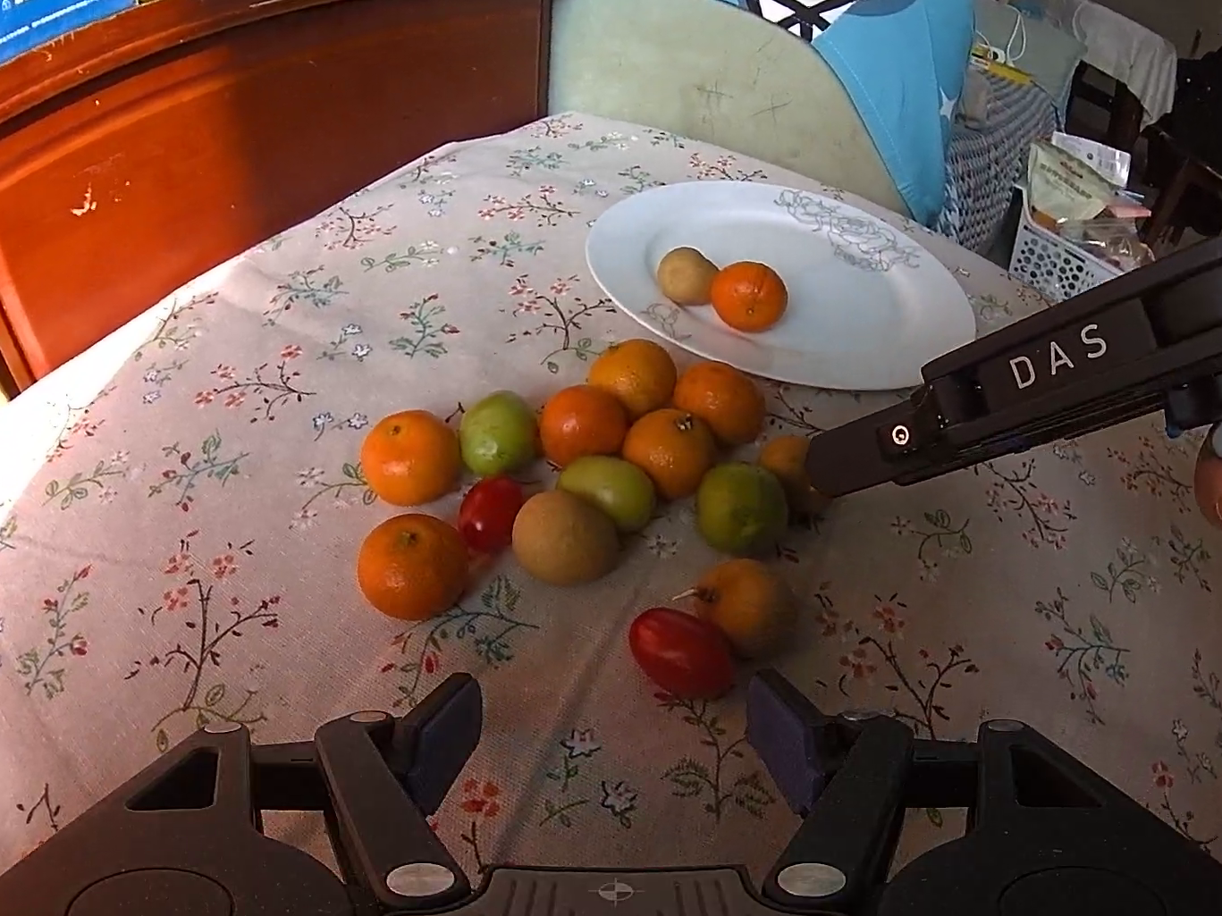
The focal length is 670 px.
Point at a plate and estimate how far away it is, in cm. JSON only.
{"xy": [877, 308], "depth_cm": 31.3}
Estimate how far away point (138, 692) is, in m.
0.159
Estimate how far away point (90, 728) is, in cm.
14.7
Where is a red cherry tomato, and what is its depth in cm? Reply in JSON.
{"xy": [678, 651], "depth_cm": 17.0}
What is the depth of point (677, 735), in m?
0.171
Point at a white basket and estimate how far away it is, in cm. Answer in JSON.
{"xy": [1051, 264], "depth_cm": 99.8}
